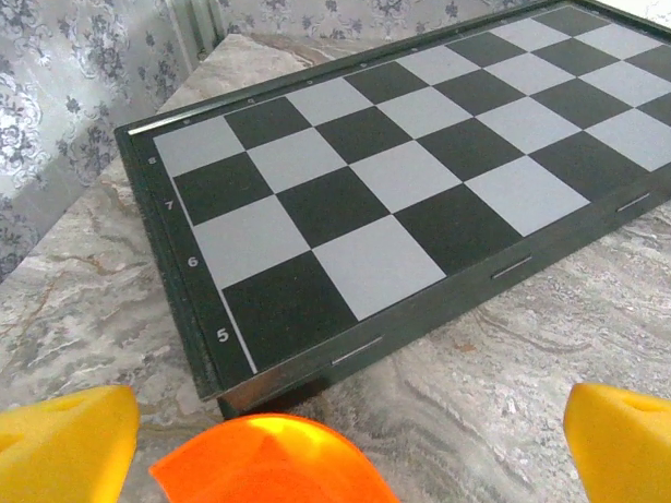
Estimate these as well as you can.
> Tell me which of the spot at (645,64) and the spot at (251,322) is more distant from the lens.
1: the spot at (645,64)
2: the spot at (251,322)
1
> Tell me which of the spot at (501,223) and the spot at (264,105) is more distant from the lens.
1: the spot at (264,105)
2: the spot at (501,223)
1
> Tell me which of the spot at (262,343) and the spot at (548,67) is more distant from the lens.
1: the spot at (262,343)
2: the spot at (548,67)
2
> Please tell me the depth of the spot at (464,318) as seen from the camera.
1: 0.464 metres
2: 0.199 metres
3: 0.304 metres
4: 0.708 metres
2
> Could you tell me how far apart the spot at (645,64) and the spot at (262,343) really are?
1: 0.285 metres
2: 0.461 metres
3: 0.177 metres
1
